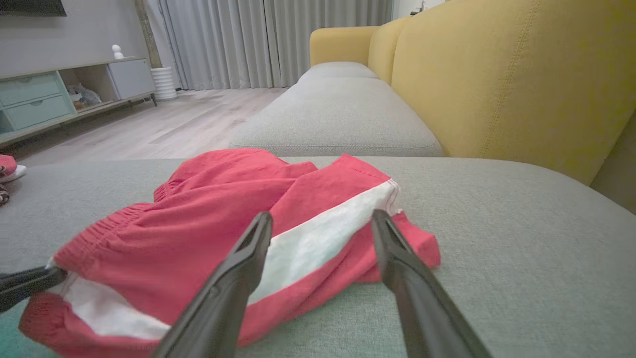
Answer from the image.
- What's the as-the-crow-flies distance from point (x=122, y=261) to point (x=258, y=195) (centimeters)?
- roughly 9.7 centimeters
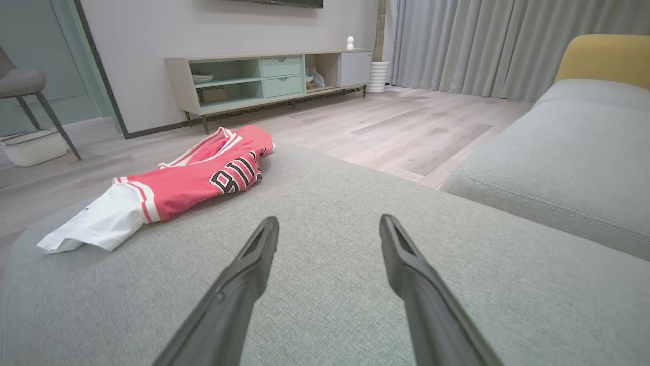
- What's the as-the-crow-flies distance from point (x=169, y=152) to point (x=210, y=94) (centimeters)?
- roughly 68.2 centimeters
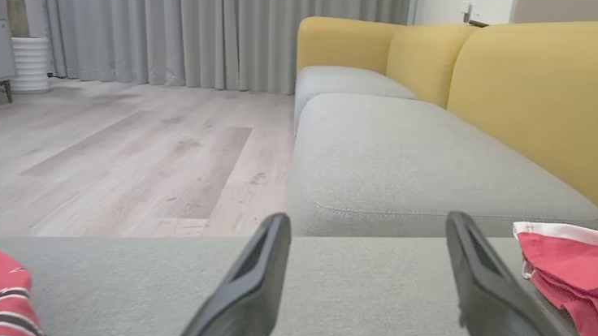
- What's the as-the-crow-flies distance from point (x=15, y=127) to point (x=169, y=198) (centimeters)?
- roughly 123.5 centimeters
